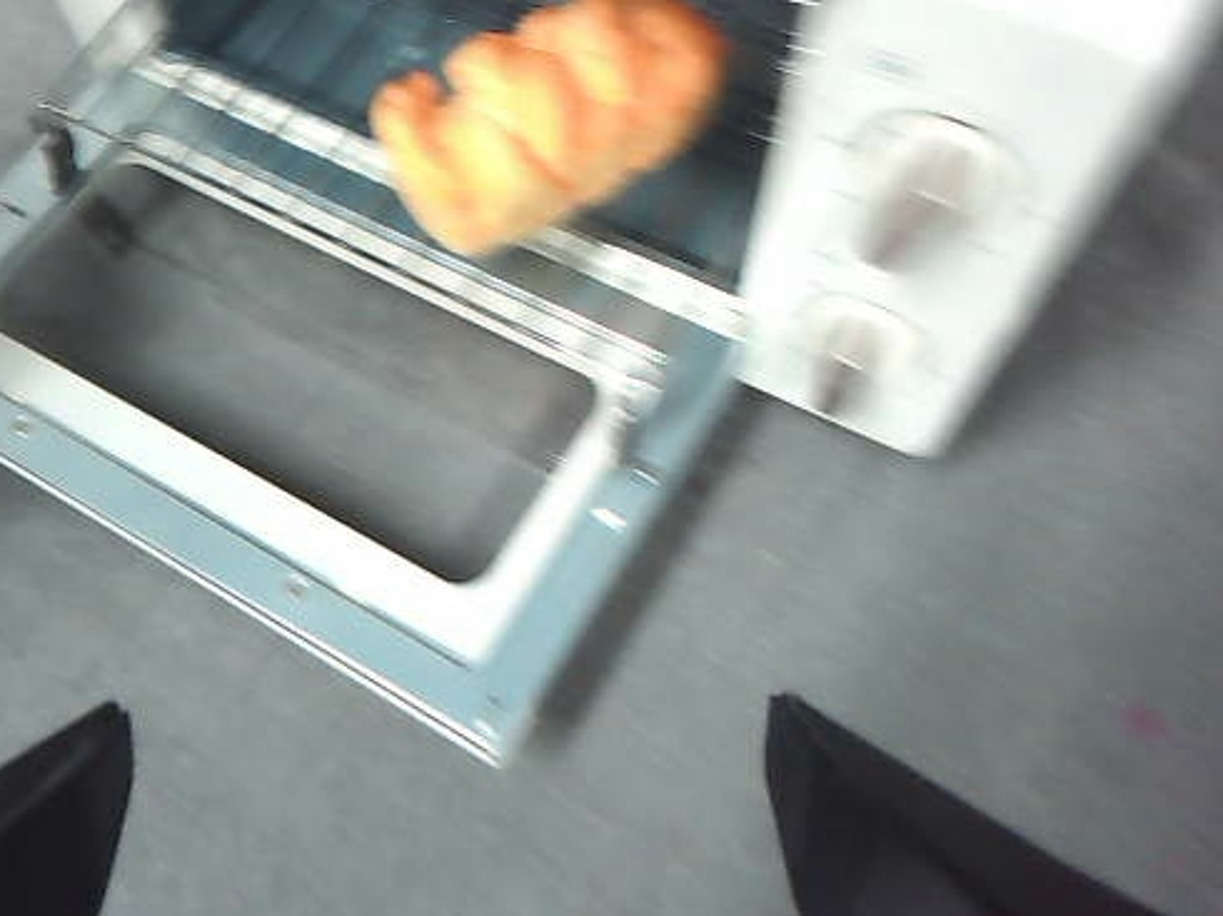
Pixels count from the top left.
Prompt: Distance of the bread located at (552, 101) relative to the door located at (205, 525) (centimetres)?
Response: Estimated: 18.2 cm.

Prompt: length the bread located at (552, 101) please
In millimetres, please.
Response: It measures roughly 107 mm.

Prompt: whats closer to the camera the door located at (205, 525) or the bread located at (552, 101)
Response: It's the bread.

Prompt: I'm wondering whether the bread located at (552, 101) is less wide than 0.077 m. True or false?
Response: True.

